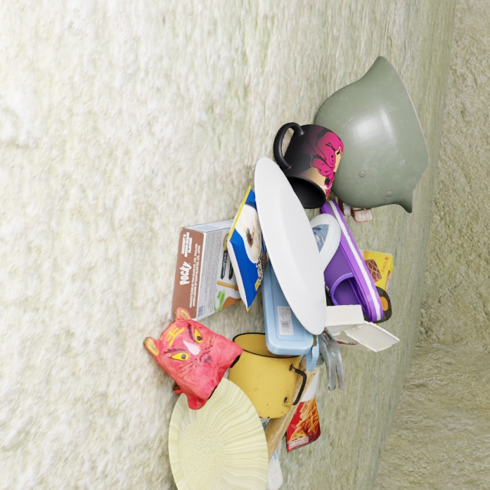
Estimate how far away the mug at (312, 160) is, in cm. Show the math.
Edge pixels: (308, 124), (307, 209)
Actual size: about 12.7 cm
Size in the image = sqrt((308 - 307)^2 + (209 - 124)^2) = 85 px
Focal length: about 650 px
Depth = focal length * actual size / size in the image = 650 * 12.7 / 85 = 97.1 cm
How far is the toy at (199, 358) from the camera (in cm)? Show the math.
Edge pixels: (146, 337), (216, 388)
Actual size: about 9.6 cm
Size in the image = sqrt((216 - 146)^2 + (388 - 337)^2) = 87 px
Depth = focal length * actual size / size in the image = 650 * 9.6 / 87 = 71.7 cm
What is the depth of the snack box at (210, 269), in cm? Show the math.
Edge pixels: (206, 223), (205, 317)
Actual size: about 11.6 cm
Size in the image = sqrt((206 - 205)^2 + (317 - 223)^2) = 94 px
Depth = focal length * actual size / size in the image = 650 * 11.6 / 94 = 80.2 cm
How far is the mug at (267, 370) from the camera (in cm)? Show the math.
Edge pixels: (262, 333), (263, 418)
Actual size: about 12.0 cm
Size in the image = sqrt((263 - 262)^2 + (418 - 333)^2) = 85 px
Depth = focal length * actual size / size in the image = 650 * 12.0 / 85 = 91.8 cm
